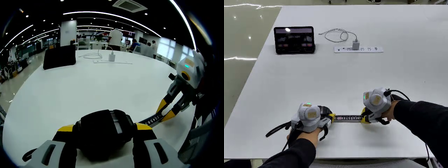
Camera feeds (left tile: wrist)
- Ranking the black tape measure case at 103,131 and the spot at pixel 68,34 by distance from the camera, which comes out farther?
- When the black tape measure case at 103,131 and the spot at pixel 68,34 are compared by camera distance, the farther is the spot at pixel 68,34.
- Ranking the spot at pixel 161,46 and the spot at pixel 150,80 by distance from the camera, which comes out farther?
- When the spot at pixel 161,46 and the spot at pixel 150,80 are compared by camera distance, the farther is the spot at pixel 161,46.
- Ranking the spot at pixel 88,110 and the spot at pixel 73,30 by distance from the camera, which comes out farther?
- When the spot at pixel 88,110 and the spot at pixel 73,30 are compared by camera distance, the farther is the spot at pixel 73,30.
- Ranking the spot at pixel 128,34 and the spot at pixel 96,26 by distance from the camera, which comes out farther?
- When the spot at pixel 128,34 and the spot at pixel 96,26 are compared by camera distance, the farther is the spot at pixel 96,26.
- How far is the black tape measure case at 103,131 from the spot at pixel 88,110?
- Between the black tape measure case at 103,131 and the spot at pixel 88,110, the distance is 0.4 feet.
